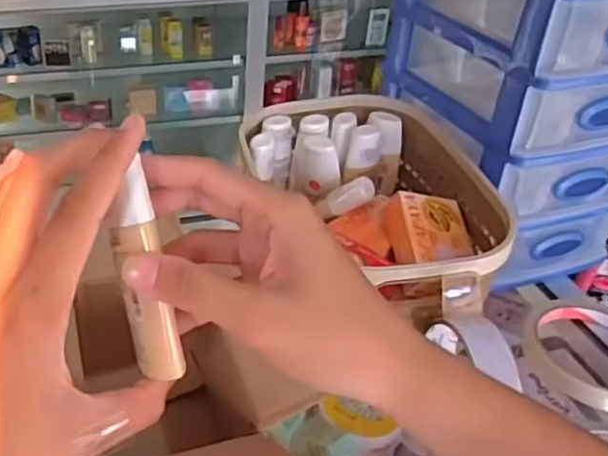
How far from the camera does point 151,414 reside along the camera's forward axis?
25.5cm

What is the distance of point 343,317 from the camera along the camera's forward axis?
9.74 inches

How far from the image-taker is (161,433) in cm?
38.8

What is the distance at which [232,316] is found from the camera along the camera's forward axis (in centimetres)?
24.2

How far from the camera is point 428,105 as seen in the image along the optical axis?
54.1cm

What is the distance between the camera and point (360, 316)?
0.819 feet

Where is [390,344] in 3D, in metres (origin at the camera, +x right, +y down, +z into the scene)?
(0.030, 0.043, 0.254)

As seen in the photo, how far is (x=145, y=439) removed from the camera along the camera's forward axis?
386 millimetres

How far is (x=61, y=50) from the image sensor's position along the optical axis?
1.63m

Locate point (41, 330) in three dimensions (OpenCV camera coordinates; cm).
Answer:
(-9.1, 3.5, 21.3)

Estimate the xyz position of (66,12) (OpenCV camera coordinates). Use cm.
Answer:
(-65.1, -58.9, 162.7)

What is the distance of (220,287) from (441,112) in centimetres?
34.1

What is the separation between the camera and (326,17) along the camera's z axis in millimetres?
1953

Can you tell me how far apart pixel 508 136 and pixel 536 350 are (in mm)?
152
